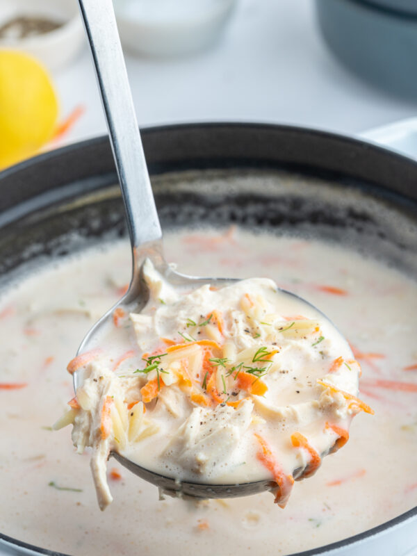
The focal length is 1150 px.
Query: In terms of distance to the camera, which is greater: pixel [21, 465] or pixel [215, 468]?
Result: pixel [21, 465]
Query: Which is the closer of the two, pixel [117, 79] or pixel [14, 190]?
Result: pixel [117, 79]
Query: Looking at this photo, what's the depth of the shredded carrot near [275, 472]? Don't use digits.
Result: fourteen inches
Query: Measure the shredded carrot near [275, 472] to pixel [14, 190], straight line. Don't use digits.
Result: seven inches
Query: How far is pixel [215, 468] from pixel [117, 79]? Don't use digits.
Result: six inches
